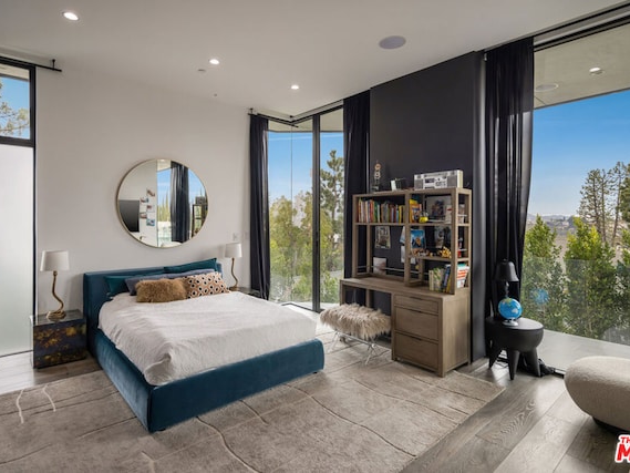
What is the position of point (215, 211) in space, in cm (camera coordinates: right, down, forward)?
(-136, -35, 492)

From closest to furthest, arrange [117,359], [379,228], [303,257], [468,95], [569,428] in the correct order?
[569,428] → [117,359] → [468,95] → [379,228] → [303,257]

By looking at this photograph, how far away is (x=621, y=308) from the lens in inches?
113

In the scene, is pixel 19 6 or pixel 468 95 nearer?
pixel 19 6

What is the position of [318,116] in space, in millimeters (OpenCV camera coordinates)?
(49, -1719, 5192)

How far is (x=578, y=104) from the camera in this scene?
10.1 feet

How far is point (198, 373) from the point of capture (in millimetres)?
2516

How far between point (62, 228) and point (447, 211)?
3897 mm

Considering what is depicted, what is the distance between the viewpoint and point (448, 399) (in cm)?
275

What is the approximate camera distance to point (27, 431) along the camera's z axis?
91.3 inches

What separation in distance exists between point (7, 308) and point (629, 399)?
5.16 metres

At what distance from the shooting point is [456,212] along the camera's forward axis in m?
3.16

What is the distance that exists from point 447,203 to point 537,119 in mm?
1062

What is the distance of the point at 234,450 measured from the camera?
2.15 m

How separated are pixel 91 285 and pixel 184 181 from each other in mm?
1611

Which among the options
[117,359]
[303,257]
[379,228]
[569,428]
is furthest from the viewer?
[303,257]

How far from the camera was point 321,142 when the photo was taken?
520cm

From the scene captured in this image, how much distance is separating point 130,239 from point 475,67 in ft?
13.4

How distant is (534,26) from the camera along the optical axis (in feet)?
9.54

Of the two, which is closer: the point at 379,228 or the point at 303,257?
the point at 379,228

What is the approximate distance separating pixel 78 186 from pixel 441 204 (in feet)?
12.4

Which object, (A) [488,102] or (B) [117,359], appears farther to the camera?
(A) [488,102]

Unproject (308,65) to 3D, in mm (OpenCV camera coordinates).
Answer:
(-67, -1741, 3686)
